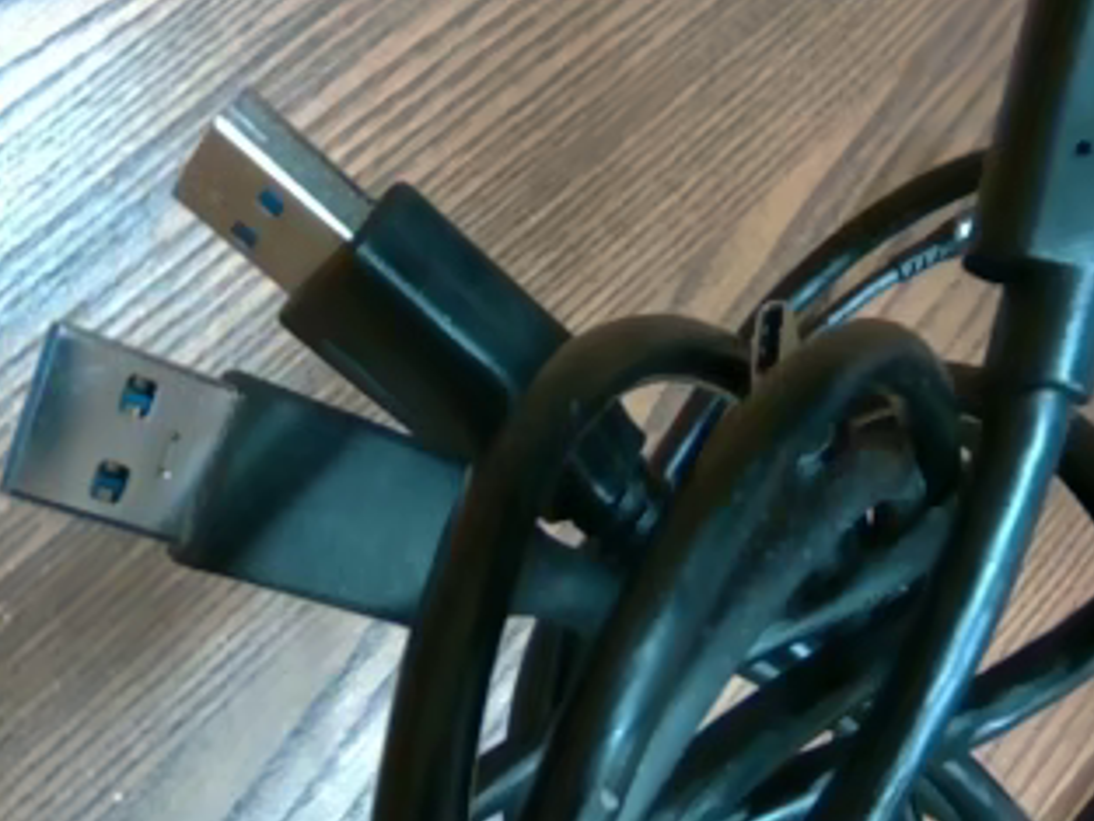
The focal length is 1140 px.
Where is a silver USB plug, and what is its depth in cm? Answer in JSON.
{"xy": [277, 197], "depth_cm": 7.7}
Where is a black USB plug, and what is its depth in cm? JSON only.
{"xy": [298, 501], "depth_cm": 8.0}
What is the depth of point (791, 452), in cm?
7.2
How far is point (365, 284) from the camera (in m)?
0.078
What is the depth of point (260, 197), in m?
0.077
